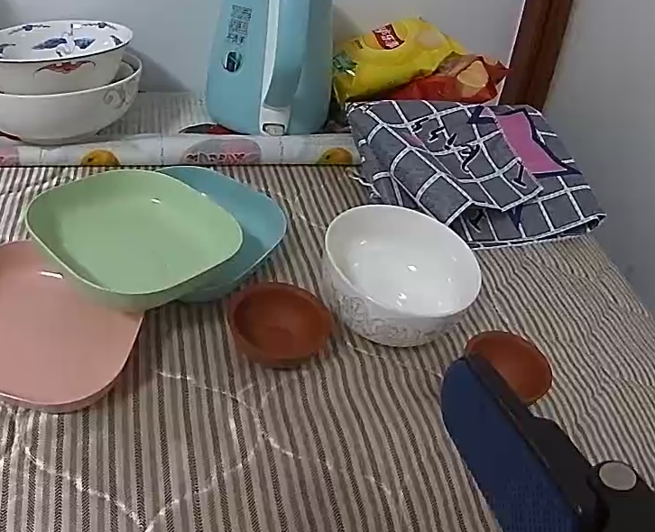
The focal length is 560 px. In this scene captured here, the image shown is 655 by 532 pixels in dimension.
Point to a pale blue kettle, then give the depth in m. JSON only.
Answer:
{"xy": [271, 43], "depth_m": 0.531}

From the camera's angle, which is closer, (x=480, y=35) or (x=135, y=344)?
(x=135, y=344)

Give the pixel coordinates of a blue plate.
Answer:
[247, 215]

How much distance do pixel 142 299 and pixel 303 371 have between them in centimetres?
12.4

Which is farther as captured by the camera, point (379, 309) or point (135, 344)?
point (379, 309)

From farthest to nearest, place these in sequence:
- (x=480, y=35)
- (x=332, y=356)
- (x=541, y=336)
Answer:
(x=480, y=35)
(x=541, y=336)
(x=332, y=356)

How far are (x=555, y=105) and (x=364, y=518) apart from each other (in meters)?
0.71

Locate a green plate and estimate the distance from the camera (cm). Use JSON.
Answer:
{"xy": [133, 235], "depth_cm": 40.9}

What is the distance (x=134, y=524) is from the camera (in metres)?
0.27

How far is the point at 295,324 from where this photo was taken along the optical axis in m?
0.40

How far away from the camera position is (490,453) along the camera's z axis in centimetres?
10.0

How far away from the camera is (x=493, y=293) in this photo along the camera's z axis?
1.622 ft

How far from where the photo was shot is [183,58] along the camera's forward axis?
0.67 meters

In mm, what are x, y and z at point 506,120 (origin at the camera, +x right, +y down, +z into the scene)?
(218, -164, 621)

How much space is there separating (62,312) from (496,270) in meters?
0.38

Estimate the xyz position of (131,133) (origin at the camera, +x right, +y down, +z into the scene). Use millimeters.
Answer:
(-215, -146, 572)

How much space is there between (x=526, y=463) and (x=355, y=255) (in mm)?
360

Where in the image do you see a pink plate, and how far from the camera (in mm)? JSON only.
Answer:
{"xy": [38, 341], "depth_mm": 341}

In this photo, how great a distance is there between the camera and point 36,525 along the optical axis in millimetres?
254

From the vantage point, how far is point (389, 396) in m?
0.39

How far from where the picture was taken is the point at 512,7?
2.510ft
